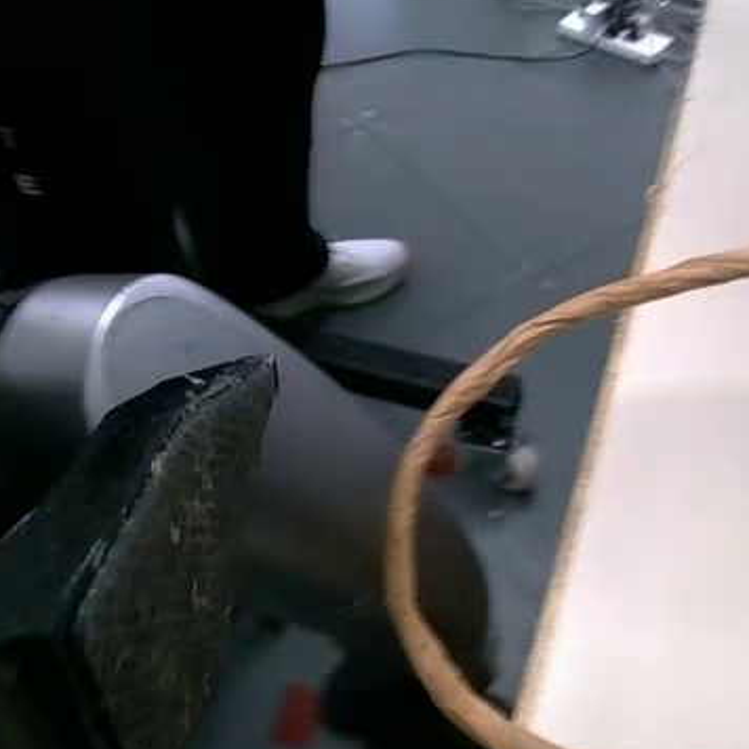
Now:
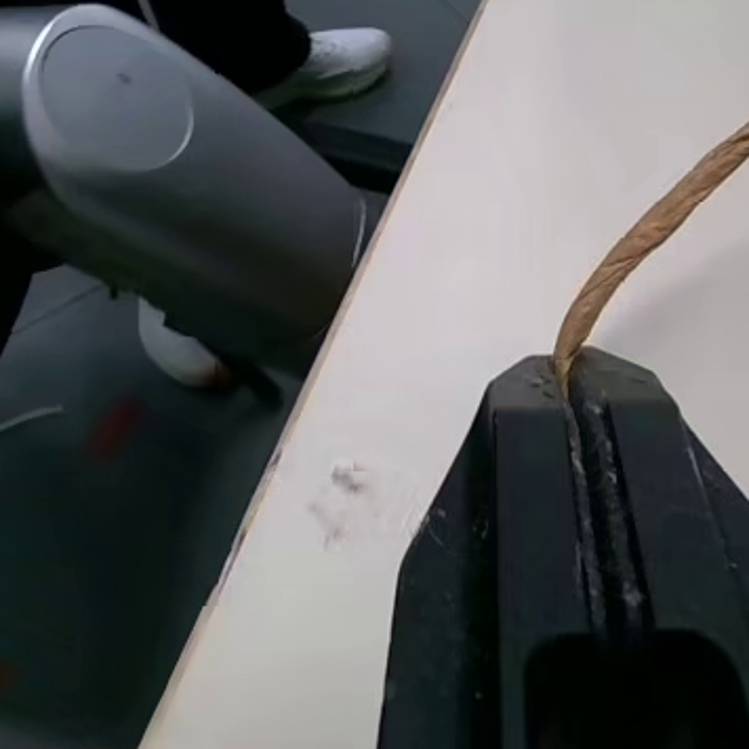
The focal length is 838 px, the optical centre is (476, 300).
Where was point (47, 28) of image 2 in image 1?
[116, 301]
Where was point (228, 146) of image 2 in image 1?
[282, 410]
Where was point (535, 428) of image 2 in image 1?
on the gripper
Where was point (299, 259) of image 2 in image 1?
[347, 522]
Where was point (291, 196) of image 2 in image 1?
[341, 457]
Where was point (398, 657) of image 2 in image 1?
on the gripper
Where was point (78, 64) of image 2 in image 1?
[143, 337]
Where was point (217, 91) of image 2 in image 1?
[273, 354]
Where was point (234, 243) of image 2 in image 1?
[283, 509]
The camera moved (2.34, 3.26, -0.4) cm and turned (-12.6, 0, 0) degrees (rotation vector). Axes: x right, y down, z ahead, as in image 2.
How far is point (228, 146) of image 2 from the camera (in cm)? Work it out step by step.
Same point in image 1: (282, 410)
Lens distortion: small
With the camera's turn undone = (282, 410) rotated by (12.6, 0, 0) degrees = (283, 225)
Shift in y = 225 - 146 = 79 px
Pixels from centre = 225 - 300 = -75 px
Depth = (focal length * move down - pixels from centre * move ahead) / shift = (838 * 3.26 - (-75) * (-0.4)) / 79 = (2731.88 - 30) / 79 = 2701.88 / 79 = 34.2 cm
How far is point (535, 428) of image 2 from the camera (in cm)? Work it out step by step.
Same point in image 1: it moves with the camera, so can't triangulate
Estimated depth: about 7.5 cm
